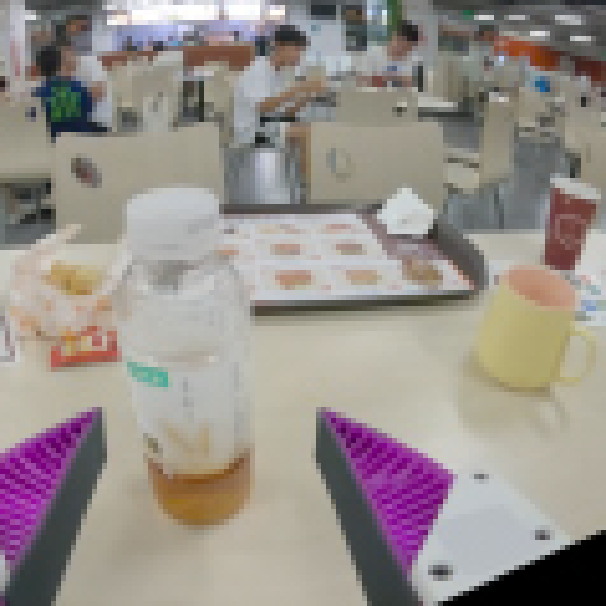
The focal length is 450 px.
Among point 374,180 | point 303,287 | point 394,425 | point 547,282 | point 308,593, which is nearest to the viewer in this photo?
point 308,593

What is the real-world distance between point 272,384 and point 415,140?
28.82 inches

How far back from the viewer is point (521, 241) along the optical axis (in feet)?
2.237

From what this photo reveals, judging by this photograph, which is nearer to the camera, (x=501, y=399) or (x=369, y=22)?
(x=501, y=399)

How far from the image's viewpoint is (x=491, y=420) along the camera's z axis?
1.159ft

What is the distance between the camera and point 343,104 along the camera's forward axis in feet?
5.832

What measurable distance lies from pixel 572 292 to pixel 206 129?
0.714 metres

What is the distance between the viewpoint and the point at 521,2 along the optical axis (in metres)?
6.229

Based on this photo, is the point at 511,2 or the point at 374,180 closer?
the point at 374,180

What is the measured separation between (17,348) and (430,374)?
0.408 metres

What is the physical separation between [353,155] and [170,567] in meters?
0.811

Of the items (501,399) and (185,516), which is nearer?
(185,516)

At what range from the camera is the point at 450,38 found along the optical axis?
668.6 cm

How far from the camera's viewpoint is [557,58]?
643.7 centimetres

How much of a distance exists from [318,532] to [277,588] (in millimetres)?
49

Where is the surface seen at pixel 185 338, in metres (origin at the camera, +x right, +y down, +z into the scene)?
(-0.048, 0.015, 0.182)

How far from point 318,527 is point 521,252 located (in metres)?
0.552

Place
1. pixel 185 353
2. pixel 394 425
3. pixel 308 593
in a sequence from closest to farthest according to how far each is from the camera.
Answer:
pixel 185 353, pixel 308 593, pixel 394 425

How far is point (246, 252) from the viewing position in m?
0.589

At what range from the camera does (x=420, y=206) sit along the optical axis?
68.4cm

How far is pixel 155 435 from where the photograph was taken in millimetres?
213

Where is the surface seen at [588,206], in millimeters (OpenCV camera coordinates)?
(425, -121, 534)

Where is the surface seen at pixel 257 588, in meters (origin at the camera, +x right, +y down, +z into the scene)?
(-0.018, 0.172, 0.226)
